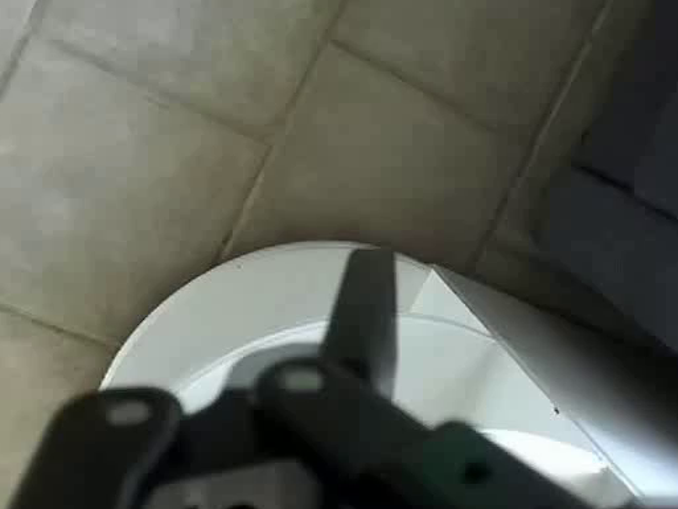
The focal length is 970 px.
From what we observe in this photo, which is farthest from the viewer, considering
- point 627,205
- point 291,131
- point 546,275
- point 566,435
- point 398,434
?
point 546,275

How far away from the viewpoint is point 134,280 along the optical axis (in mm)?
1156

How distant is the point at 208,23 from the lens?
1095 mm

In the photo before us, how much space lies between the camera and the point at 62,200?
3.676ft

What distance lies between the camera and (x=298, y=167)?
115.3 cm

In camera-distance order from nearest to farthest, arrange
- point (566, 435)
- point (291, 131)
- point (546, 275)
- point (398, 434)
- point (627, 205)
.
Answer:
point (398, 434) → point (566, 435) → point (627, 205) → point (291, 131) → point (546, 275)

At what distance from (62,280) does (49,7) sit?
11.88 inches

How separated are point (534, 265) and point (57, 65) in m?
0.612

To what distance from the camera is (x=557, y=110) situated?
1183 millimetres

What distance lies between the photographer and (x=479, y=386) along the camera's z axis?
2.961 ft

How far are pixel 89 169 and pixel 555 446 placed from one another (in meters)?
0.622

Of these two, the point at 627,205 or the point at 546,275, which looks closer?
the point at 627,205

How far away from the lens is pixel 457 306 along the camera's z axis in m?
1.013

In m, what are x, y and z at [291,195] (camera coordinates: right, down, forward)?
(-0.054, -0.071, 1.159)

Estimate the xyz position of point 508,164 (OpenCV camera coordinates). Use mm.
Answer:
(212, -112, 1192)

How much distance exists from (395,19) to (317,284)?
1.101 ft

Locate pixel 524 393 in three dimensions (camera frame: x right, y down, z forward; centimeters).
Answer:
(16.1, 12.0, 83.6)

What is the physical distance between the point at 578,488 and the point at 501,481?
0.653m

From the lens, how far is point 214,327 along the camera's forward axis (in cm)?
99.7

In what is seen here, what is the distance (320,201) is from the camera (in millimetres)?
1167

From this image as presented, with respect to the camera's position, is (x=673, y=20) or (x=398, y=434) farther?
(x=673, y=20)

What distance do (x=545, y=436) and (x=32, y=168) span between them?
0.643 metres

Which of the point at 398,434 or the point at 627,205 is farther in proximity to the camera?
the point at 627,205
